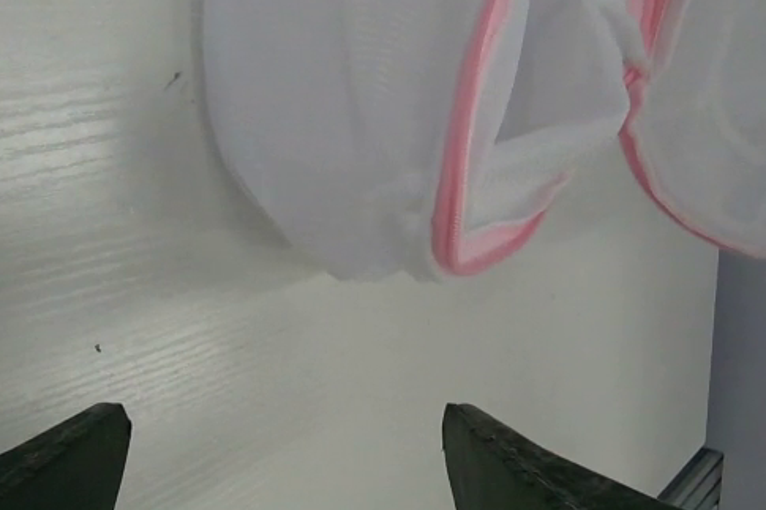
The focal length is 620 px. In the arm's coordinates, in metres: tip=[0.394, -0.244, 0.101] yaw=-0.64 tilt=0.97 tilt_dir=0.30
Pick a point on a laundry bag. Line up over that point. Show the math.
Laundry bag: pixel (716, 133)
Going straight down, the gripper lands at: (129, 363)
Gap right in the image ≈ 0.217 m
Gap up in the image ≈ 0.085 m
Image right, in the arm's axes = (cos(yaw), sin(yaw)) = (cos(-0.64), sin(-0.64)) = (0.802, -0.597)
Image up, in the arm's axes = (-sin(yaw), cos(yaw)) = (0.597, 0.802)
Move = gap right × image right + gap up × image up = 0.217 × (0.802, -0.597) + 0.085 × (0.597, 0.802) = (0.225, -0.061) m
Target = tip + move = (0.394, -0.244) + (0.225, -0.061) = (0.619, -0.305) m
Length of the move = √(0.225² + (-0.061)²) = 0.233 m
Lined up already (within 0.02 m)? 0.233 ≥ 0.02, so no
